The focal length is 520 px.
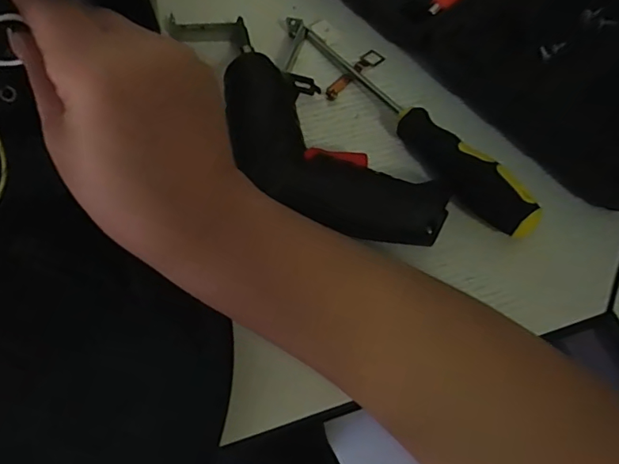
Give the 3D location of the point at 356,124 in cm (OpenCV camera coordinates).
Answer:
(3.2, -7.3, 35.2)

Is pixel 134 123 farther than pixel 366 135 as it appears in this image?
No

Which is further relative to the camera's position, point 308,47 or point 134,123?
point 308,47

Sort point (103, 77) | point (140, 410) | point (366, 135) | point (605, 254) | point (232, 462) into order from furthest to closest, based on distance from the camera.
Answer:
point (232, 462)
point (366, 135)
point (605, 254)
point (140, 410)
point (103, 77)

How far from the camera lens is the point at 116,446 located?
10.47 inches

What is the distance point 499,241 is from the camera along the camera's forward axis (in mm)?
310

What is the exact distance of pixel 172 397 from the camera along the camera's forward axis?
273mm

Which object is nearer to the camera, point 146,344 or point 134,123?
point 134,123

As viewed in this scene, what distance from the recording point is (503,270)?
0.990 feet

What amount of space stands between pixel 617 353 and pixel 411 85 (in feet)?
0.703

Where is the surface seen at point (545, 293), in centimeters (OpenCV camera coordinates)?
(13.6, 3.5, 29.6)

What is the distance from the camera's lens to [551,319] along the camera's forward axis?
0.286m

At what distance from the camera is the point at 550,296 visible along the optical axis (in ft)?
0.966

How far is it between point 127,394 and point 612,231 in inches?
11.67

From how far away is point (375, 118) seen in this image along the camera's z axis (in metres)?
0.355

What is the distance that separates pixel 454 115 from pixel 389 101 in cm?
4.6

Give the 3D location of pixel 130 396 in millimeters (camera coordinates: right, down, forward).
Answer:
(-97, 89, 279)

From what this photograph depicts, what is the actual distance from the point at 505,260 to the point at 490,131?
0.095m

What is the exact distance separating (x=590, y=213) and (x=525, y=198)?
0.192ft

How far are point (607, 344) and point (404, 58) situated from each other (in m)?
0.232

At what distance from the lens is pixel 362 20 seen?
1.300 feet

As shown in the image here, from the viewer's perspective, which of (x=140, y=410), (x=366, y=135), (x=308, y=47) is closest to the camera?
(x=140, y=410)

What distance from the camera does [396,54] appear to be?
382 mm
